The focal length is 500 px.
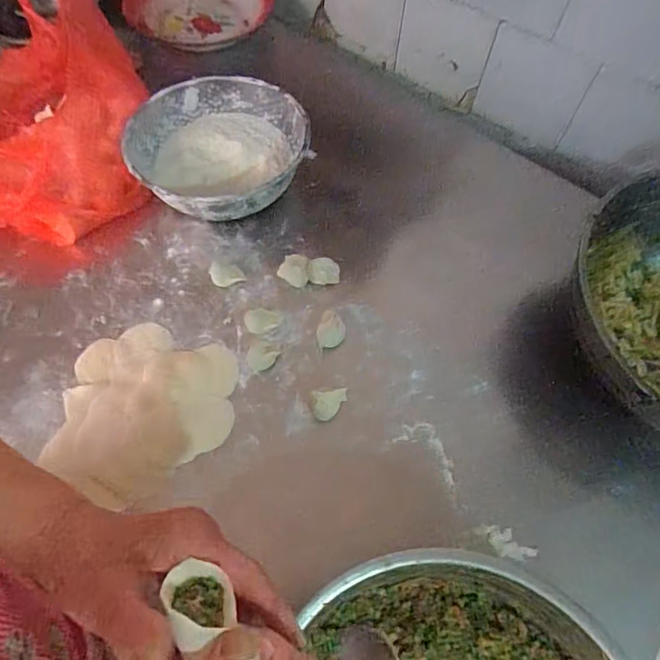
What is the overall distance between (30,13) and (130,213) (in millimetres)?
277

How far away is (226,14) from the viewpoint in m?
0.855

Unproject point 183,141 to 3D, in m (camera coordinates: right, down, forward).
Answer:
(-0.196, -0.253, 0.676)

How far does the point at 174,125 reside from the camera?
0.685 meters

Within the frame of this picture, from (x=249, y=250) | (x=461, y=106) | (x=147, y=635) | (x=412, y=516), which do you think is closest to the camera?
(x=147, y=635)

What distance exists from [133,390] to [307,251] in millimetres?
262

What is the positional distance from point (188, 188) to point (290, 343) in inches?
10.44

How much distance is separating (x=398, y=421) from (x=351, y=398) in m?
0.057

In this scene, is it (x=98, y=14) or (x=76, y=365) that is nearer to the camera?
(x=76, y=365)

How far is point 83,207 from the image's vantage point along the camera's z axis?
606 mm

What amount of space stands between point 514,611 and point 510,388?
0.722 feet

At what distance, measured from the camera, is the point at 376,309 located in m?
0.605

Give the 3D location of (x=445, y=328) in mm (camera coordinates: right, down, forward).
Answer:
(137, -2, 596)

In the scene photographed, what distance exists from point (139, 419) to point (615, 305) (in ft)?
1.751

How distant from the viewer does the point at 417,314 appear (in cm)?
60.7

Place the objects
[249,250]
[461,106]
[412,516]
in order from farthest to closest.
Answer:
[461,106]
[249,250]
[412,516]

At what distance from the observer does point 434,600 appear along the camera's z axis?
41.5 centimetres

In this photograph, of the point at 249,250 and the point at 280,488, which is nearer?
the point at 280,488

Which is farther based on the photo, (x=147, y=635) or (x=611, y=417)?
(x=611, y=417)

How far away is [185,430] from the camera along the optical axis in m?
0.519

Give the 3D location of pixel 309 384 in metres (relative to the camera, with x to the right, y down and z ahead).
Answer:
(-0.023, 0.060, 0.563)

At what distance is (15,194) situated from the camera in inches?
23.05

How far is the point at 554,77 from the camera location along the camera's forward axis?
73.7 centimetres
